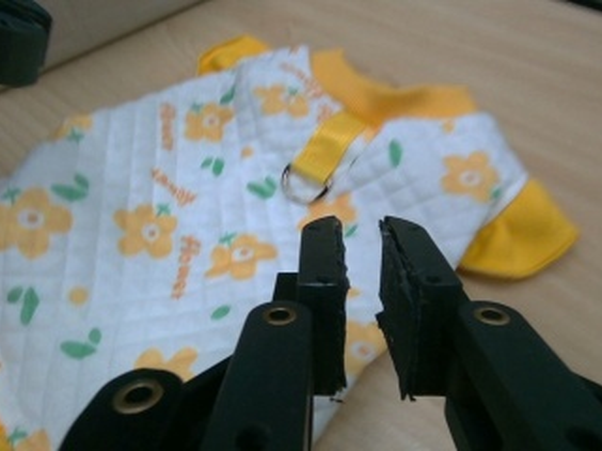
Q1. Depth to the point at (271,126), please.
A1. Roughly 21.4 cm

Q2. Tell me the distance from the viewpoint to the point at (47,282).
A2. Roughly 17.4 cm

Q3. How far does the camera sit from the point at (563,119)?
A3. Roughly 24.0 cm

Q4. What depth would a depth sensor at the camera report for the point at (189,354)?
A4. Roughly 15.2 cm

Q5. Please tell me the depth of the point at (433,403) as seen from the camera.
A5. Roughly 15.0 cm

Q6. Estimate depth: the point at (256,252).
A6. Roughly 18.0 cm

